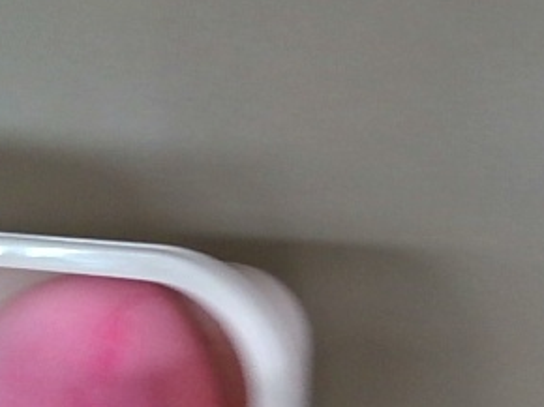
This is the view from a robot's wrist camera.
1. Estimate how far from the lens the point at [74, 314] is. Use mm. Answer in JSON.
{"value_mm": 332}
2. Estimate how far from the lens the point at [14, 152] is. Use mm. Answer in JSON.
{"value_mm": 471}
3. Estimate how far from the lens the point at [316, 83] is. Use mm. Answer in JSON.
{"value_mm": 417}
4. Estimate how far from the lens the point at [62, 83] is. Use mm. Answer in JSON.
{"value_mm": 460}
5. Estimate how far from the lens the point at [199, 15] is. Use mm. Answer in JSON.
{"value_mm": 435}
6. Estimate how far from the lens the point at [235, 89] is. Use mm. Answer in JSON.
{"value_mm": 431}
